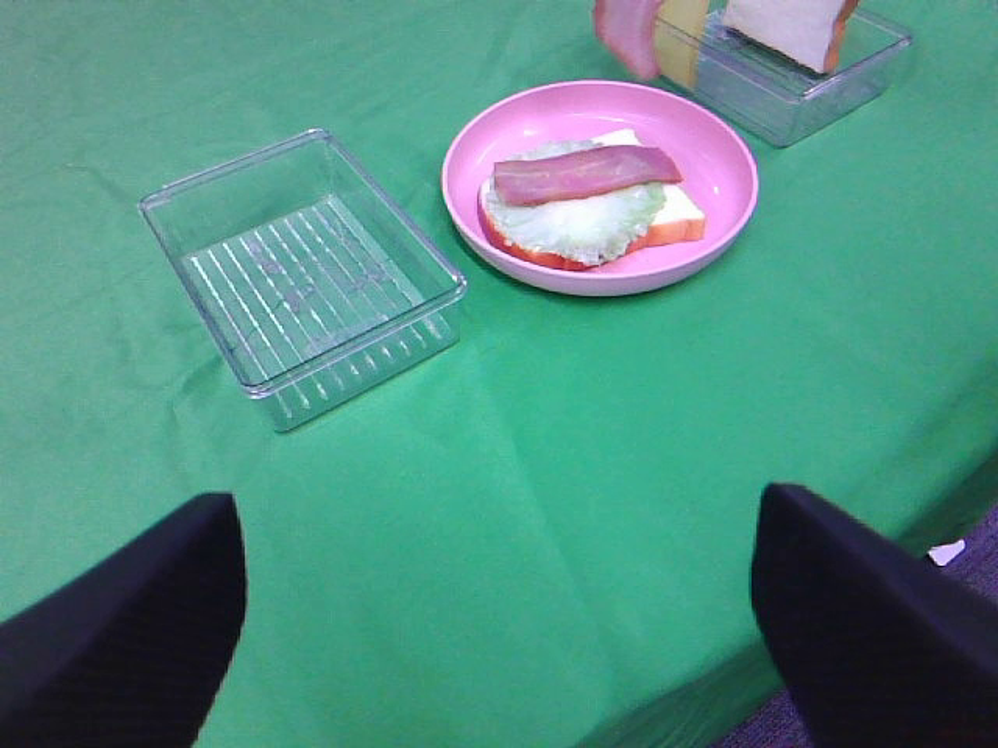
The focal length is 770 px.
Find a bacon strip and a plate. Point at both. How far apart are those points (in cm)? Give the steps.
Bacon strip: at (601, 170), depth: about 51.5 cm
Plate: at (714, 162), depth: about 54.4 cm
Offset across the image: about 8.5 cm
Depth offset = 54.4 - 51.5 = 2.9 cm
Straight-line distance = sqrt(offset across the image^2 + depth offset^2) = sqrt(8.5^2 + 2.9^2) = 9.0 cm
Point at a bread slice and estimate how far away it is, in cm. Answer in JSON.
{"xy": [805, 30], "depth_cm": 62.2}
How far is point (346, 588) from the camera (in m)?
0.370
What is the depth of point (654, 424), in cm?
42.3
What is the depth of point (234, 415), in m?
0.437
